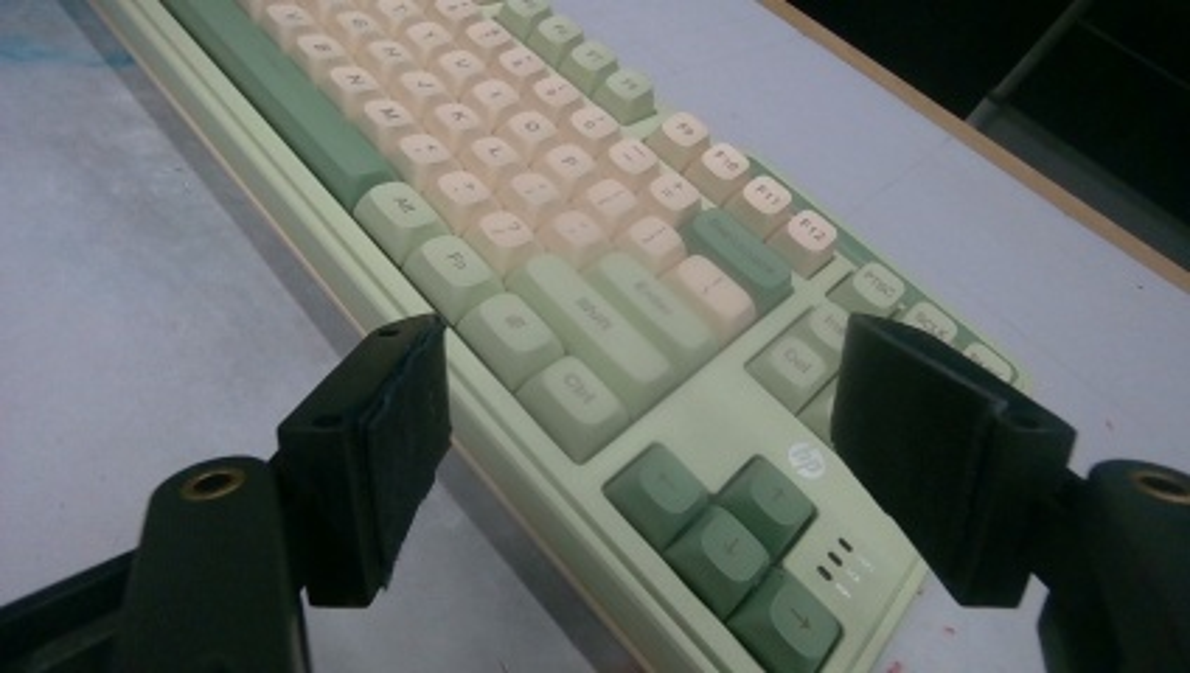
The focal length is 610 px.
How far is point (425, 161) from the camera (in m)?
0.176
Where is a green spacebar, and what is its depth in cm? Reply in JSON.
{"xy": [298, 110], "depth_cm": 17.6}
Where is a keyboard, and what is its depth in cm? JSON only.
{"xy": [481, 178], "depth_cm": 18.5}
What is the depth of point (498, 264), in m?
0.164
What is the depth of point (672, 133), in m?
0.212
